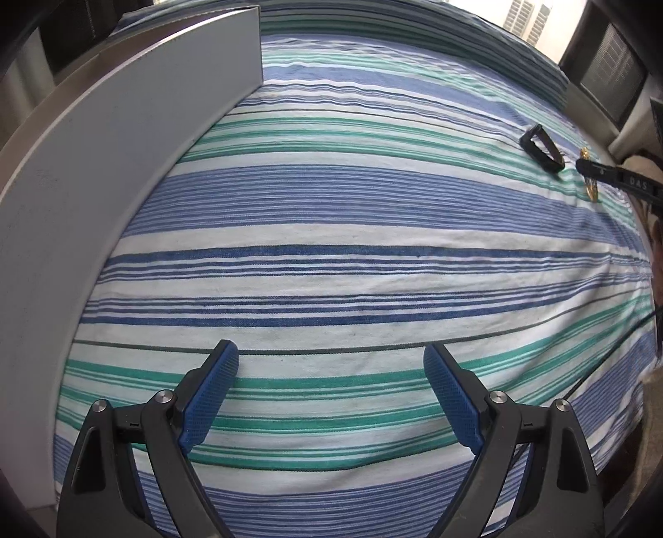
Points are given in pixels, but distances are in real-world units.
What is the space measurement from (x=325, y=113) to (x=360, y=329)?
188mm

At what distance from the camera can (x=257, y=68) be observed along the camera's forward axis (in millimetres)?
192

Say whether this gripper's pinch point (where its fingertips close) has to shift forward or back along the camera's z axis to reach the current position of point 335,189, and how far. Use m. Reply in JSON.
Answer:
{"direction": "forward", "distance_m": 0.032}

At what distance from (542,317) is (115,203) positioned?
0.310 metres

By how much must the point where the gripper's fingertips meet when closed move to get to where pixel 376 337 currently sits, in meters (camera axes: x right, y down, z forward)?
(0.024, -0.002, -0.003)

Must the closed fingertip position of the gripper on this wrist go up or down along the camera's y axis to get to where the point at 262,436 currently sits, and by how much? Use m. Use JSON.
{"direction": "down", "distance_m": 0.044}

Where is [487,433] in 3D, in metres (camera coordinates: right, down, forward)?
(0.048, 0.048, 0.055)

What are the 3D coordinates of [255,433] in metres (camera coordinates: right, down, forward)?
(-0.036, 0.078, 0.103)

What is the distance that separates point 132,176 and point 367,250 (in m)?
0.166

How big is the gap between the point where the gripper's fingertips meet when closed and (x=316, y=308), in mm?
18

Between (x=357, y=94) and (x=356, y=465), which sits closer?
(x=356, y=465)

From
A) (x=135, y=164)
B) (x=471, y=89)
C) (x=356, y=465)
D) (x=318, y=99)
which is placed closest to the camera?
(x=356, y=465)

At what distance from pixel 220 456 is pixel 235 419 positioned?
2.4 centimetres

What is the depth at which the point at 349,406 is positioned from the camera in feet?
0.370

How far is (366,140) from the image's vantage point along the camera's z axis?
0.612 ft

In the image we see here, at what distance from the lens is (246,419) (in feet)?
0.347

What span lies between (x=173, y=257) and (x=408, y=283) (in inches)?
5.53

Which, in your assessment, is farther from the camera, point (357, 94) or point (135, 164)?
point (357, 94)

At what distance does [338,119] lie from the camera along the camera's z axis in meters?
0.195

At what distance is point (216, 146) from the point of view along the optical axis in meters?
0.174

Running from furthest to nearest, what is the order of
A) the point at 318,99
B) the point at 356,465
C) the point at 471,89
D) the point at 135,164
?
the point at 471,89 > the point at 318,99 > the point at 135,164 > the point at 356,465

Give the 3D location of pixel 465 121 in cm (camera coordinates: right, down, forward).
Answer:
(15.5, -17.4, 22.4)

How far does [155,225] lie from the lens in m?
0.142

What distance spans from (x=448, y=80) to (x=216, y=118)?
1.111 ft

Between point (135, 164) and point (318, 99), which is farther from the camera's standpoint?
point (318, 99)

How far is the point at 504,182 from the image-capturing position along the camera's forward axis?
189 millimetres

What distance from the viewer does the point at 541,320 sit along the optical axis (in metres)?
0.137
